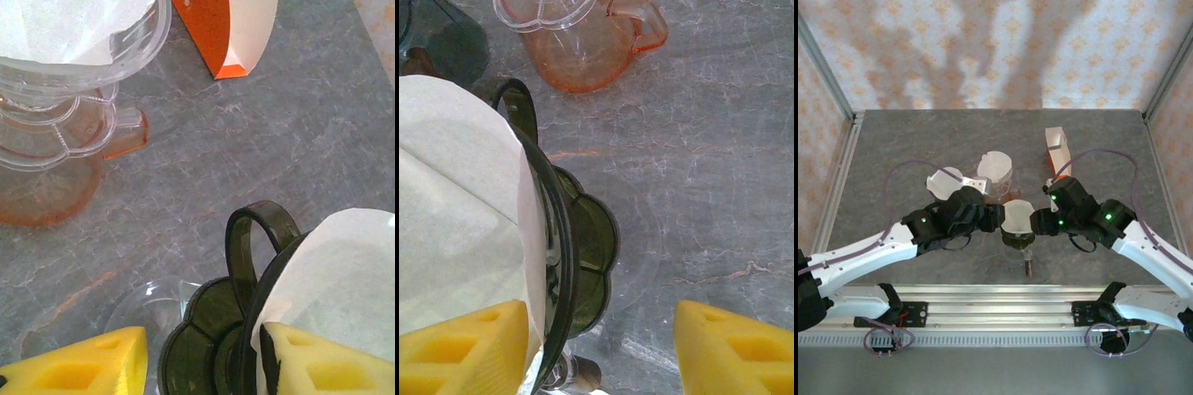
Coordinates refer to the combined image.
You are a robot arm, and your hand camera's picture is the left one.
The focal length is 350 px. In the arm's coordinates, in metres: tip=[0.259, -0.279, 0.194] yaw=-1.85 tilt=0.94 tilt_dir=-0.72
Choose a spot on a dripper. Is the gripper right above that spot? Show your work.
Dripper: pixel (215, 353)
Going straight down, the gripper lands at: (75, 345)
Gap right in the image ≈ 0.045 m
Gap up in the image ≈ -0.005 m
Image right, in the arm's axes = (cos(yaw), sin(yaw)) = (cos(-1.85), sin(-1.85)) = (-0.276, -0.961)
Image up, in the arm's axes = (-sin(yaw), cos(yaw)) = (0.961, -0.276)
Move = gap right * image right + gap up * image up = 0.045 * (-0.276, -0.961) + (-0.005) * (0.961, -0.276) = (-0.017, -0.042) m
Target = tip + move = (0.259, -0.279) + (-0.017, -0.042) = (0.242, -0.321) m
Length of the move = sqrt((-0.017)^2 + (-0.042)^2) = 0.045 m
Lined up (within 0.02 m)? 0.045 >= 0.02, so no
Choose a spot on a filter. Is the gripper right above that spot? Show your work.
Filter: pixel (370, 283)
Going straight down, the gripper lands at: (75, 345)
Gap right in the image ≈ 0.075 m
Gap up in the image ≈ 0.021 m
Image right, in the arm's axes = (cos(yaw), sin(yaw)) = (cos(-1.85), sin(-1.85)) = (-0.276, -0.961)
Image up, in the arm's axes = (-sin(yaw), cos(yaw)) = (0.961, -0.276)
Move = gap right * image right + gap up * image up = 0.075 * (-0.276, -0.961) + 0.021 * (0.961, -0.276) = (-0.001, -0.078) m
Target = tip + move = (0.259, -0.279) + (-0.001, -0.078) = (0.258, -0.357) m
Length of the move = sqrt((-0.001)^2 + (-0.078)^2) = 0.078 m
Lined up (within 0.02 m)? 0.078 >= 0.02, so no
